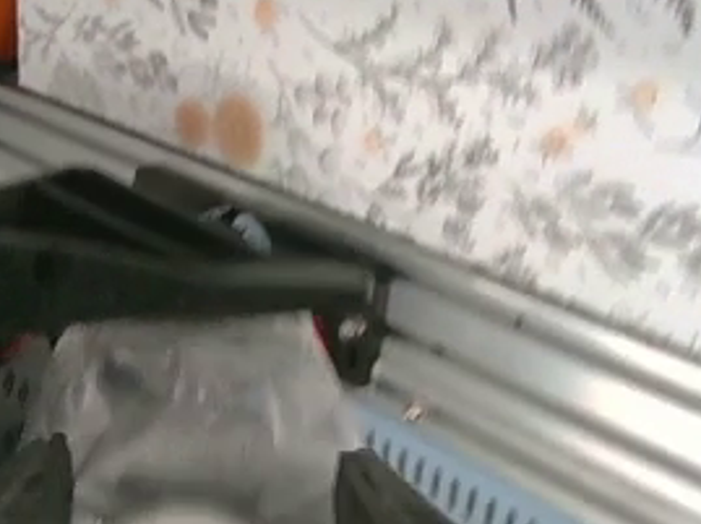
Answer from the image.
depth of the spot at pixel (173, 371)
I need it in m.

Approx. 0.186 metres.

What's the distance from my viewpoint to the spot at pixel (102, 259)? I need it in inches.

Approx. 7.6 inches.

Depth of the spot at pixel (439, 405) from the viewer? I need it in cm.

Approx. 50.0 centimetres.

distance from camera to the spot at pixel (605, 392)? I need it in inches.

Approx. 17.2 inches.

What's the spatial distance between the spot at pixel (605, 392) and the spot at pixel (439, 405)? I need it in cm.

Approx. 9.0 centimetres.

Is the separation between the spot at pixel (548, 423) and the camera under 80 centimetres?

Yes.

